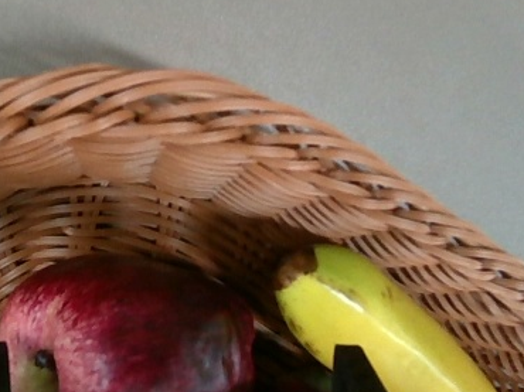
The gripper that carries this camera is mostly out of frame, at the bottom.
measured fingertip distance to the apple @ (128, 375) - 2.9 cm.
